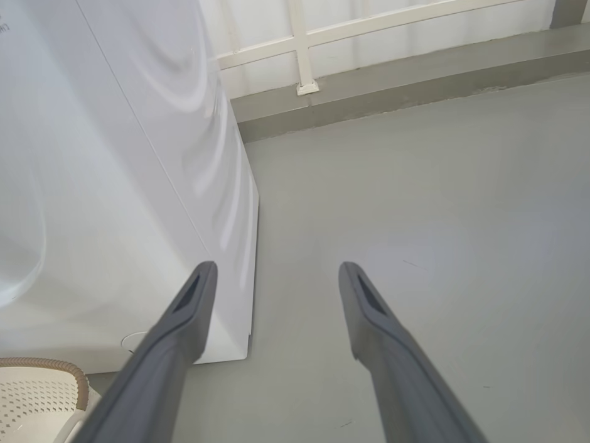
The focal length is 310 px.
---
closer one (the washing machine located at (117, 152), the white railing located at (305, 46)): The washing machine
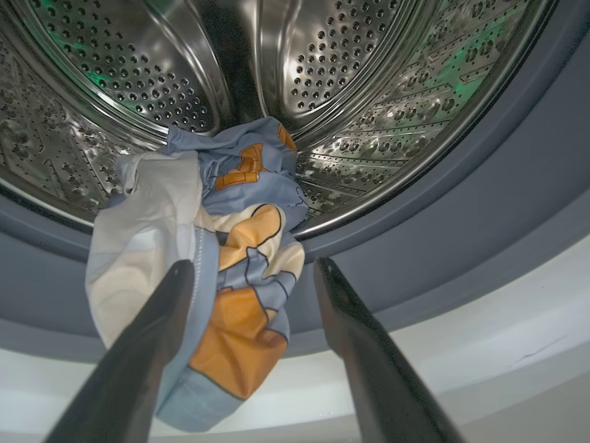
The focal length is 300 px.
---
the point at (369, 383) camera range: 6.7 cm
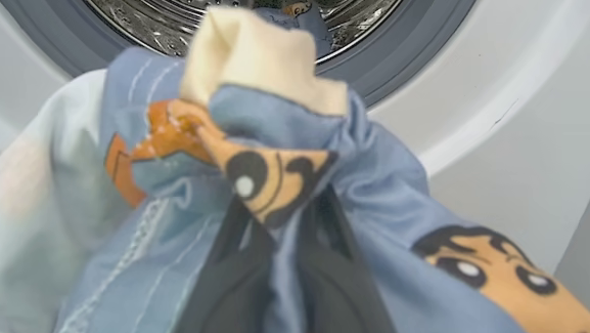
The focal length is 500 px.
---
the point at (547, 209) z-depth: 44.9 cm
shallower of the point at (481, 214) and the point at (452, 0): The point at (452, 0)
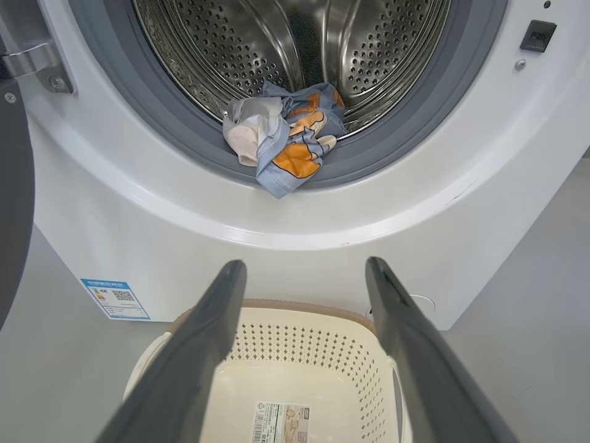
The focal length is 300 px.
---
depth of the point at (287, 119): 38.5 cm
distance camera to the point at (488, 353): 48.5 cm
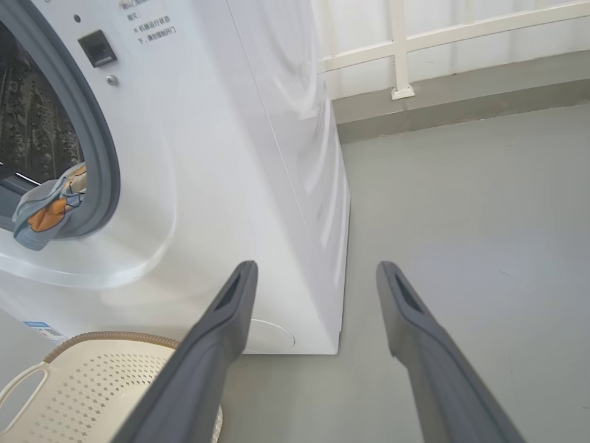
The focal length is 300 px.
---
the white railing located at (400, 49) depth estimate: 84.4 cm
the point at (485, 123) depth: 79.5 cm
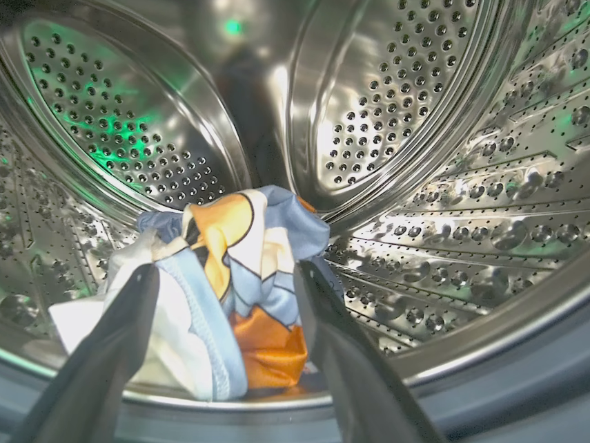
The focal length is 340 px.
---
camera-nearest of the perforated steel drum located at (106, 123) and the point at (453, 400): The point at (453, 400)
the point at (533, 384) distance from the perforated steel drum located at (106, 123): 41.3 cm
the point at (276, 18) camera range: 32.1 cm
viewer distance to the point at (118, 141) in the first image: 21.1 cm
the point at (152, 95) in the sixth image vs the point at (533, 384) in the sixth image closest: The point at (533, 384) in the sixth image
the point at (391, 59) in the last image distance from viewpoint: 36.8 cm
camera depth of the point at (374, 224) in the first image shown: 59.9 cm
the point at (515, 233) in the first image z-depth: 52.4 cm
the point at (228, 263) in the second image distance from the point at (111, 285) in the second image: 5.9 cm
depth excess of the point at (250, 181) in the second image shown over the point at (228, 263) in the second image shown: 7.8 cm
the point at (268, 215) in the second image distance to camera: 17.7 cm
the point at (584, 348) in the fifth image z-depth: 35.5 cm
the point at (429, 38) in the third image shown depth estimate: 34.4 cm
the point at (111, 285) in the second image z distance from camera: 13.8 cm
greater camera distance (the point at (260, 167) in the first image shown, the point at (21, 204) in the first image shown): The point at (260, 167) in the first image shown
